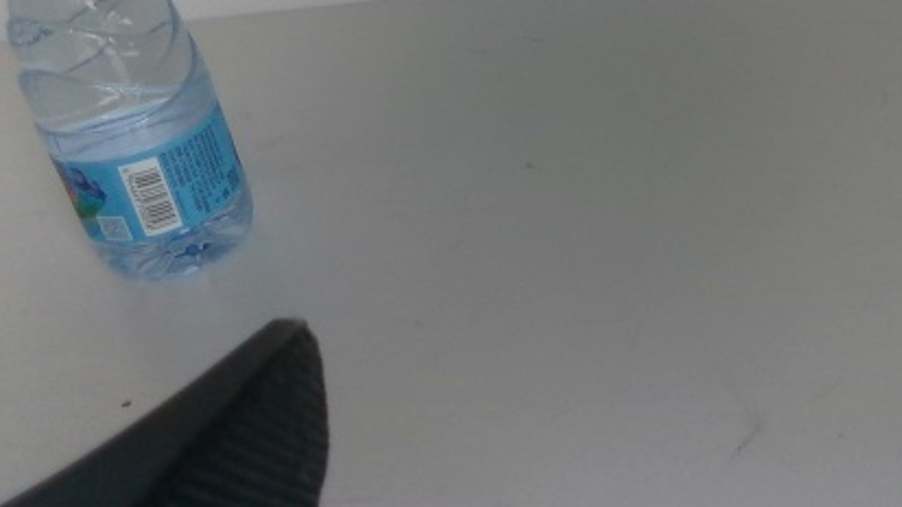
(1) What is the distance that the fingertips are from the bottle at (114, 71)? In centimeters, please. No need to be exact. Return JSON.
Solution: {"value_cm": 30}
